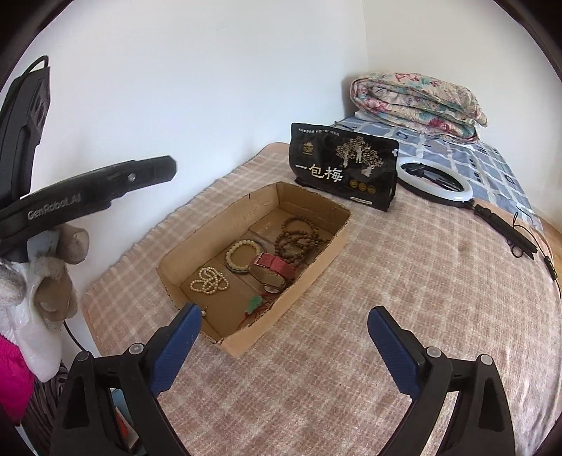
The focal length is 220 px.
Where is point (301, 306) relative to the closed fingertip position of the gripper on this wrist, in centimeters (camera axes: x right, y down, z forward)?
(2.4, 4.7, 15.0)

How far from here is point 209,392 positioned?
206 millimetres

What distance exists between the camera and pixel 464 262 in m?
0.282

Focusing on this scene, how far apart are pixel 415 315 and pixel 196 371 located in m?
0.297

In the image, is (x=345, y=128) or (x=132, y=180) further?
(x=345, y=128)

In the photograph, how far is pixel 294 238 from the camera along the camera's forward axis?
0.342 meters

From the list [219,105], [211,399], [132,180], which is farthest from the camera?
[219,105]

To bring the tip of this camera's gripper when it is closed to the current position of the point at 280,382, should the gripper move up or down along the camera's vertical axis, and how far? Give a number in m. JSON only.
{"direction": "down", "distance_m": 0.124}

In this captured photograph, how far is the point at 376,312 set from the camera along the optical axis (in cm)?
9.8

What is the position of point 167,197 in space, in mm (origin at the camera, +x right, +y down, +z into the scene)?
(-278, -113, 463)

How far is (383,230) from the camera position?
1.188ft

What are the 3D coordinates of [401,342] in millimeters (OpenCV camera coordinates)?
(49, 41, 74)

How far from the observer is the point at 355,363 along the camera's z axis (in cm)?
21.4

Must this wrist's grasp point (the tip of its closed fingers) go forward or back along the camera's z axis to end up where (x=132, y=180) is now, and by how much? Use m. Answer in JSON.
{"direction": "back", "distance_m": 0.028}

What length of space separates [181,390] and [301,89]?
94.2 cm

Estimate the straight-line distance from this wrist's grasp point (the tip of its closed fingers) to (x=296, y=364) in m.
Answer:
0.144

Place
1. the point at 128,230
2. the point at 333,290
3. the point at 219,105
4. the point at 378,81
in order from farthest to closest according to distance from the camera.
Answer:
the point at 378,81 > the point at 219,105 > the point at 128,230 > the point at 333,290

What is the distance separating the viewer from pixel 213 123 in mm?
480

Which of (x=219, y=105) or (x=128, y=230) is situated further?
(x=219, y=105)

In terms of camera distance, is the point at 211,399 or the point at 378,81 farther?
the point at 378,81

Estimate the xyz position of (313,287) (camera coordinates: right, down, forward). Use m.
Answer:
(0.044, 0.062, 0.299)

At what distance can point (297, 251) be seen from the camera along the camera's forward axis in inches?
13.27

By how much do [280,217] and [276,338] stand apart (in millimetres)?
226

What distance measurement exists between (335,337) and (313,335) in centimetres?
2.7

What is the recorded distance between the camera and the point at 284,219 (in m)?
0.397

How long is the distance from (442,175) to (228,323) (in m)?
0.666

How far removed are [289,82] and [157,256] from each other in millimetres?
707
